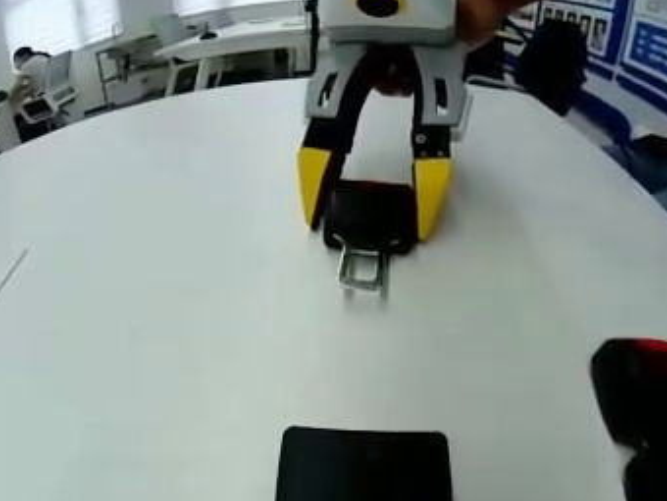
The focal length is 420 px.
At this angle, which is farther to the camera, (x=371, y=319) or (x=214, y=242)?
(x=214, y=242)

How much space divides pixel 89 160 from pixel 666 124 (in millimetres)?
2080

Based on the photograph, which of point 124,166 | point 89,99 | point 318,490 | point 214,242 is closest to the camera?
point 318,490

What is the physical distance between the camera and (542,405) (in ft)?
0.486

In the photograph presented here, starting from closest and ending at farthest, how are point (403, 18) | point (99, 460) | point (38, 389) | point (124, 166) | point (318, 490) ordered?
point (318, 490) → point (99, 460) → point (38, 389) → point (403, 18) → point (124, 166)

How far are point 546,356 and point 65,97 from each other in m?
4.081

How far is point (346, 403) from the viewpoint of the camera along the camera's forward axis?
0.506ft

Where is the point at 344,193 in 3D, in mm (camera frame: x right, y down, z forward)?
(6, -32, 233)

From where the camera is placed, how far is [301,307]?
200 millimetres

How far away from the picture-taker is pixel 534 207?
0.284m

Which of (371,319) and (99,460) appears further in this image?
(371,319)

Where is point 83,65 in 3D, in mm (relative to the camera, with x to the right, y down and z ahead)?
(-2418, -2030, 3309)

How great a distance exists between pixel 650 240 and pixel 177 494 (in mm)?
355

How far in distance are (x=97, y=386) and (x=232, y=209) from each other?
15.3cm

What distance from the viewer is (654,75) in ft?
4.665

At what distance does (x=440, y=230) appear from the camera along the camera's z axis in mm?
252

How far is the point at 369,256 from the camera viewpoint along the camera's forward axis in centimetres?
22.7

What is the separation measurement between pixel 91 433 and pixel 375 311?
14.4cm

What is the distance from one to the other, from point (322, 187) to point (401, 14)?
0.115m

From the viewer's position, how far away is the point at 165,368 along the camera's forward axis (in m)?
0.173

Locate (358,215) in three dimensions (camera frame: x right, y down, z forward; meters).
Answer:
(0.013, -0.019, 0.224)

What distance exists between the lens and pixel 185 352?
180mm
